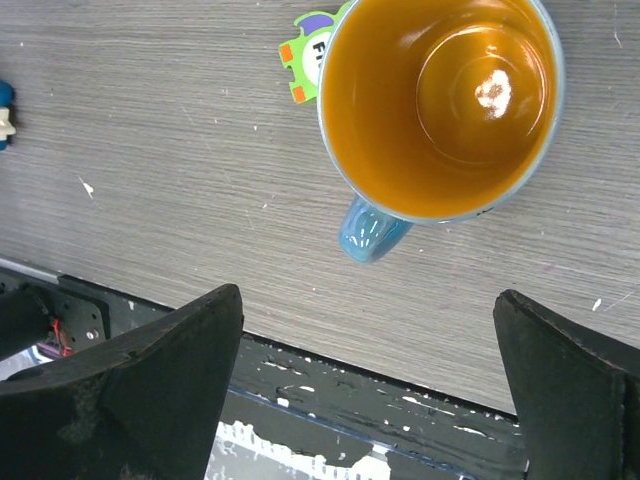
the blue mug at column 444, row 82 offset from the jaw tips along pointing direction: 0.142 meters
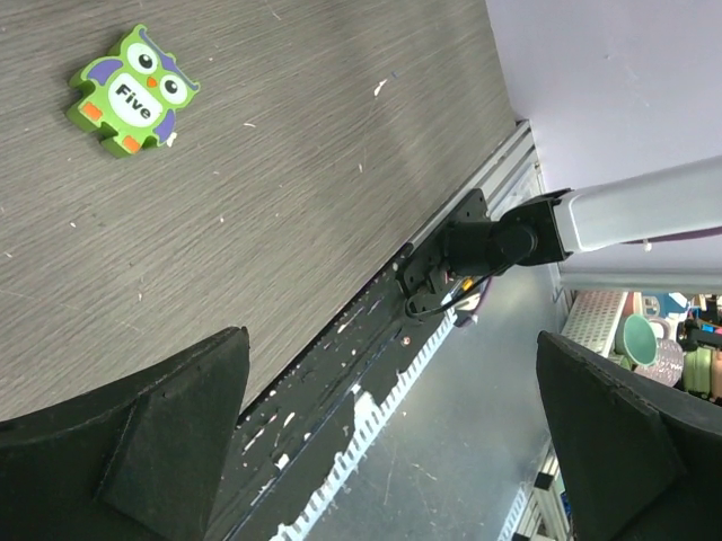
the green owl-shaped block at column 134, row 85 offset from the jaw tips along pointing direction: 0.185 meters
